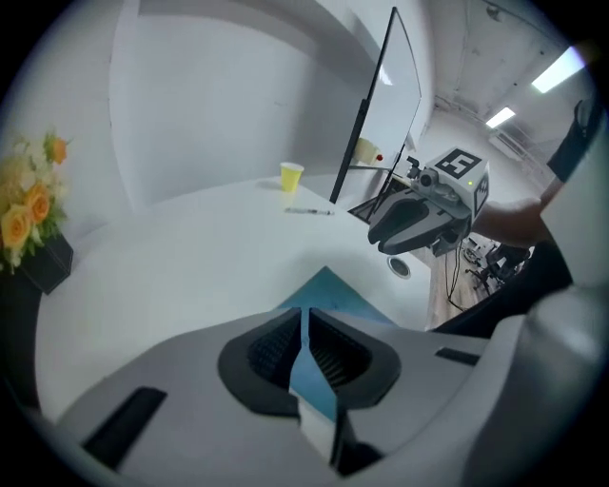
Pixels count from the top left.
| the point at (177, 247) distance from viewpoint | 20.6 centimeters |
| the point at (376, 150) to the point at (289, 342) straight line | 76.7 centimeters |
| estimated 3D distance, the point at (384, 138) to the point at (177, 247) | 121.7 centimeters |
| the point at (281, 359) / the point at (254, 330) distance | 3.0 centimeters |
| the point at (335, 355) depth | 7.4 centimeters |
